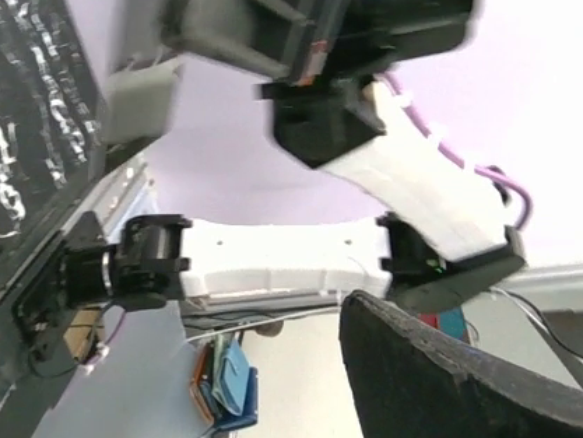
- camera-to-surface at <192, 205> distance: 91.3 centimeters
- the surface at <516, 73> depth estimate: 75.5 centimeters
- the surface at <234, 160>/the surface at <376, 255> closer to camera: the surface at <376, 255>
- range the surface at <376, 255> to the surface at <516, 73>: 32.6 centimeters
